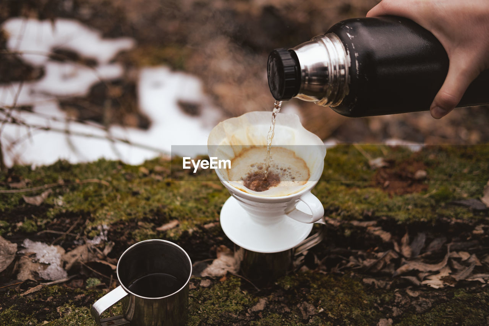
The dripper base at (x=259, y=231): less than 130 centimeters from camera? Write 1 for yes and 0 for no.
1
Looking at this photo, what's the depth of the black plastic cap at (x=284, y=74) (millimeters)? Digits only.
464
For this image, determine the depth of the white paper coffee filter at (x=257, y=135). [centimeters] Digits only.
56.2
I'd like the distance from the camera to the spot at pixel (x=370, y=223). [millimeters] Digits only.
608
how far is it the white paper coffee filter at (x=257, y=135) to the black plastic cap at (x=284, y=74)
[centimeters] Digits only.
11.1
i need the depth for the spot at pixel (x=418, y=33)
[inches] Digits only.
19.4
